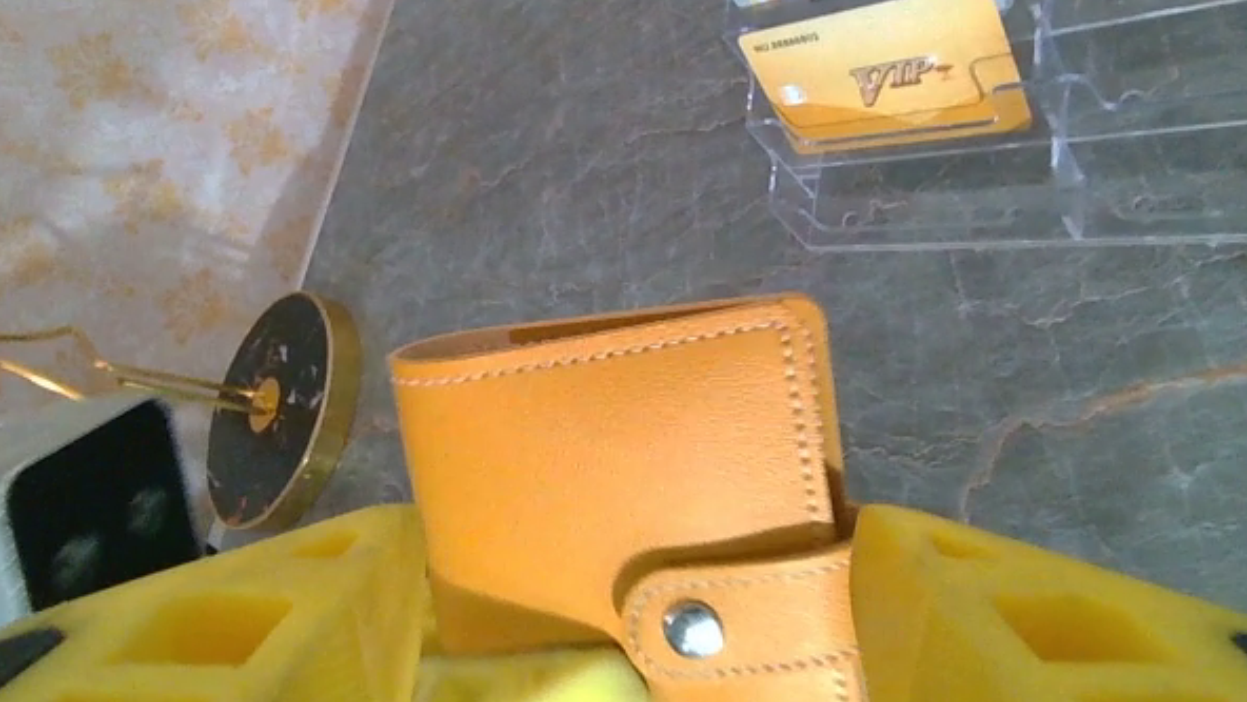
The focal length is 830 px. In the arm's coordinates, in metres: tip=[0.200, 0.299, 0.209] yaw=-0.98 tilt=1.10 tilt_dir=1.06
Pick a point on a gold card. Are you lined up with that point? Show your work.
Gold card: at (917, 68)
Going straight down, the gripper lands at: (1113, 604)
Error right in the image ≈ -0.007 m
Error up in the image ≈ 0.154 m
Image right, in the arm's axes = (cos(yaw), sin(yaw)) = (cos(-0.98), sin(-0.98)) = (0.557, -0.830)
Image up, in the arm's axes = (-sin(yaw), cos(yaw)) = (0.830, 0.557)
Move = error right * image right + error up * image up = -0.007 * (0.557, -0.830) + 0.154 * (0.830, 0.557) = (0.124, 0.092) m
New position = tip + move = (0.200, 0.299) + (0.124, 0.092) = (0.324, 0.391) m
Distance to move = sqrt(0.124^2 + 0.092^2) = 0.154 m
Lined up (within 0.02 m)? 0.154 >= 0.02, so no
